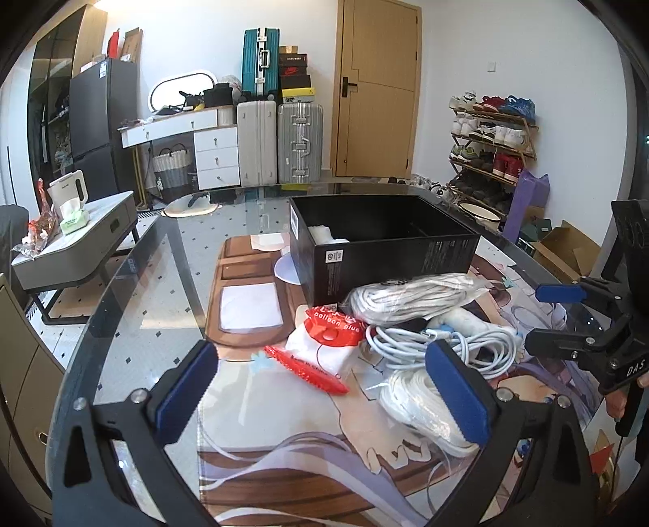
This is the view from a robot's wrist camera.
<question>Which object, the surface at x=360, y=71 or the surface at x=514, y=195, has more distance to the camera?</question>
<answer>the surface at x=360, y=71</answer>
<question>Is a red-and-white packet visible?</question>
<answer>yes</answer>
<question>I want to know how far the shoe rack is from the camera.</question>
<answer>roughly 52.8 inches</answer>
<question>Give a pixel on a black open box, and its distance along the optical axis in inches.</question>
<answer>x=381, y=247, 7.6 inches</answer>
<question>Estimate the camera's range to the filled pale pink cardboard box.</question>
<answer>not in view</answer>
